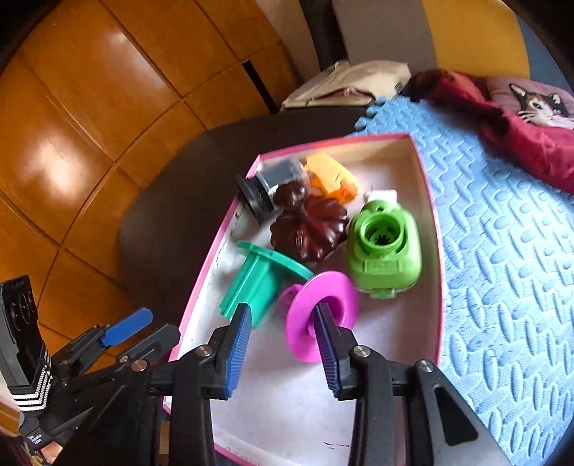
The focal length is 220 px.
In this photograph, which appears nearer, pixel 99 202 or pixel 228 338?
pixel 228 338

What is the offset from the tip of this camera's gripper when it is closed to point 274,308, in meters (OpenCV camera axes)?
(-0.007, 0.010, 0.043)

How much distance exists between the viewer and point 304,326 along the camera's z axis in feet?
0.376

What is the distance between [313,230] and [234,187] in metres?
0.223

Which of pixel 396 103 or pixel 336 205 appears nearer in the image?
pixel 336 205

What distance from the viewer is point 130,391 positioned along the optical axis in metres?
0.050

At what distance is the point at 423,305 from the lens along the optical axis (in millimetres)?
121

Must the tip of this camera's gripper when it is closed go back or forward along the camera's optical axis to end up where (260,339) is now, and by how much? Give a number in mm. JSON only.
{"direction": "forward", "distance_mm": 34}

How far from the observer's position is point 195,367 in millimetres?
66

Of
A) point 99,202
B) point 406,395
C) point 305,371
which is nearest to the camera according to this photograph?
point 406,395

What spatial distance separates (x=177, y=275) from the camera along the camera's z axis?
0.278 m

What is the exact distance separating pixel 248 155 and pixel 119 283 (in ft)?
2.539

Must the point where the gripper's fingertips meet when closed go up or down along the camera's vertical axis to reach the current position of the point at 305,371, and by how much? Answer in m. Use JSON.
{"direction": "down", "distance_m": 0.048}

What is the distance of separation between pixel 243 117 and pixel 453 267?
109.7cm

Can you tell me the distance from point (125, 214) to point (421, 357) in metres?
0.906

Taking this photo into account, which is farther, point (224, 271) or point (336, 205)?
point (224, 271)

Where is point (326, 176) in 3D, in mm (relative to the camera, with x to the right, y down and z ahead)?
(41, -68, 193)

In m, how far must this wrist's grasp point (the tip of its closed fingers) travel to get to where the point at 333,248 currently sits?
0.054

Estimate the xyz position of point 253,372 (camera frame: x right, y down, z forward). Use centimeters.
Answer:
(-2.2, 9.4, 15.0)

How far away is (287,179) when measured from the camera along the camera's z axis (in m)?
0.197

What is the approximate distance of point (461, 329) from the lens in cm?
10.3

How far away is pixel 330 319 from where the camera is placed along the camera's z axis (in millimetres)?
100

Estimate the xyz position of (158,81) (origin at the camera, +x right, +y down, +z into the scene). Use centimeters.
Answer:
(-48.9, -67.1, 57.4)

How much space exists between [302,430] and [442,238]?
175 millimetres

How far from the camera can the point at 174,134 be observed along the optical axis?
73.0 centimetres

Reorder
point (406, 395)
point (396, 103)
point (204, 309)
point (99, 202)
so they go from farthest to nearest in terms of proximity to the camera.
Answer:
point (99, 202)
point (396, 103)
point (204, 309)
point (406, 395)

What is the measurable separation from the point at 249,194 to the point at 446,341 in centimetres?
19.3
